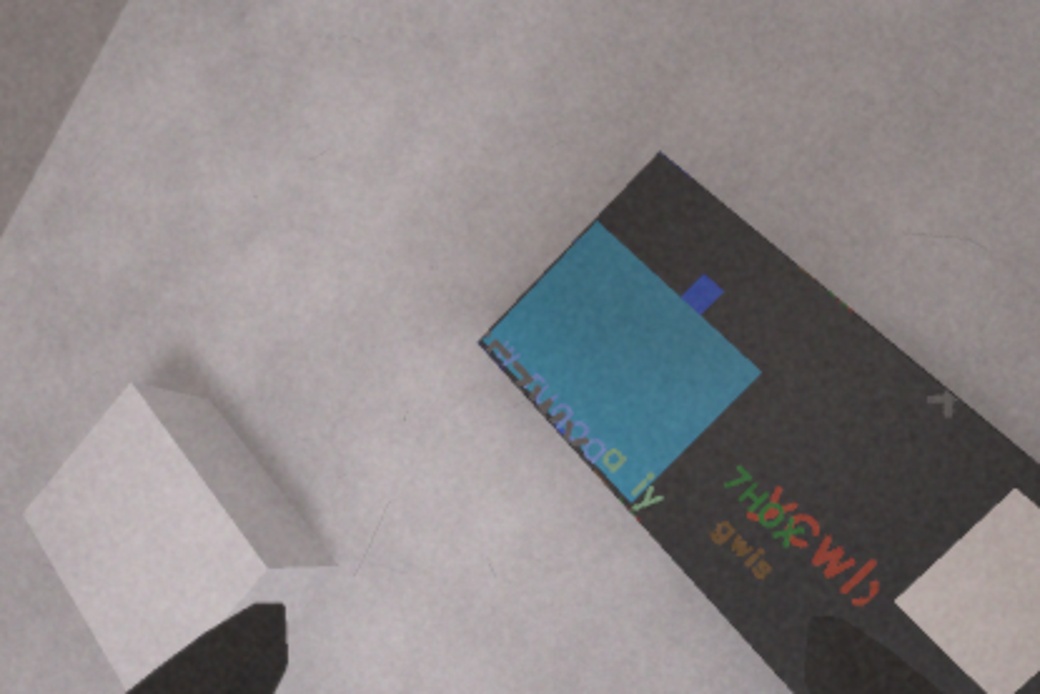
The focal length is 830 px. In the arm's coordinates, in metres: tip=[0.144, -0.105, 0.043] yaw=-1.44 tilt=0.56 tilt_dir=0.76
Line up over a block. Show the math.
Block: pixel (171, 529)
Going straight down, the gripper lands at: (699, 594)
Error right in the image ~ -0.165 m
Error up in the image ~ 0.015 m
Image right, in the arm's axes = (cos(yaw), sin(yaw)) = (cos(-1.44), sin(-1.44)) = (0.130, -0.991)
Image up, in the arm's axes = (-sin(yaw), cos(yaw)) = (0.991, 0.130)
Move = error right * image right + error up * image up = -0.165 * (0.130, -0.991) + 0.015 * (0.991, 0.130) = (-0.007, 0.165) m
New position = tip + move = (0.144, -0.105) + (-0.007, 0.165) = (0.137, 0.060) m
Distance to move = sqrt((-0.007)**2 + 0.165**2) = 0.165 m
Lined up already (within 0.02 m)? 0.165 >= 0.02, so no
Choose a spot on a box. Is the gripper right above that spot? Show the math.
Box: pixel (810, 457)
Going straight down, the gripper lands at: (699, 594)
Error right in the image ~ 0.034 m
Error up in the image ~ 0.037 m
Image right, in the arm's axes = (cos(yaw), sin(yaw)) = (cos(-1.44), sin(-1.44)) = (0.130, -0.991)
Image up, in the arm's axes = (-sin(yaw), cos(yaw)) = (0.991, 0.130)
Move = error right * image right + error up * image up = 0.034 * (0.130, -0.991) + 0.037 * (0.991, 0.130) = (0.041, -0.029) m
New position = tip + move = (0.144, -0.105) + (0.041, -0.029) = (0.185, -0.134) m
Distance to move = sqrt(0.041**2 + (-0.029)**2) = 0.050 m
Lined up (within 0.02 m)? 0.050 >= 0.02, so no
